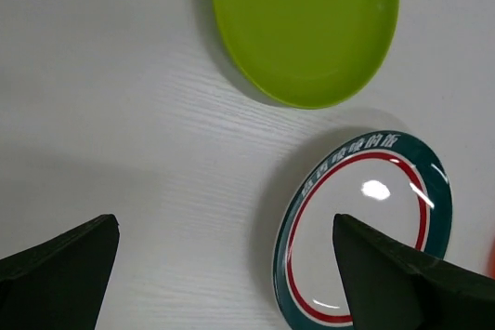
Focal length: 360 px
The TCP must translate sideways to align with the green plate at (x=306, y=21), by 57 mm right.
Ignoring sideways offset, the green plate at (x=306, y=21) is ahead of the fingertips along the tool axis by 173 mm.
